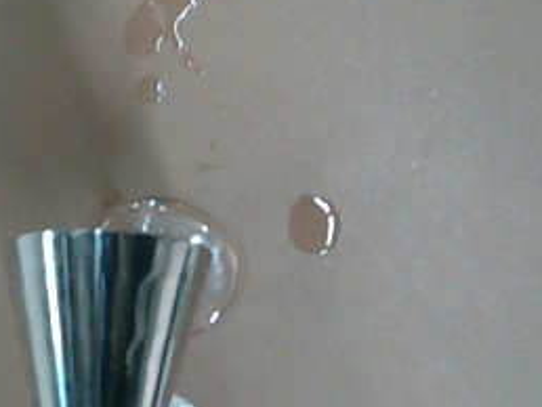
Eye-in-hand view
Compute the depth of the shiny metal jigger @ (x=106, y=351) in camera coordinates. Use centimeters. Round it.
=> Close to 13 centimeters.
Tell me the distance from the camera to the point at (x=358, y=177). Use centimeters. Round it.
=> About 34 centimeters.
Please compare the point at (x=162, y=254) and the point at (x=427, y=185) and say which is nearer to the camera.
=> That would be the point at (x=162, y=254).
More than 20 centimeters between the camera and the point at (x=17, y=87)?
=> yes
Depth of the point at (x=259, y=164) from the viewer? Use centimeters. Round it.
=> It's roughly 33 centimeters from the lens.
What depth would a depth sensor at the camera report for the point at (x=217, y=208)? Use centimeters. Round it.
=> Around 34 centimeters.
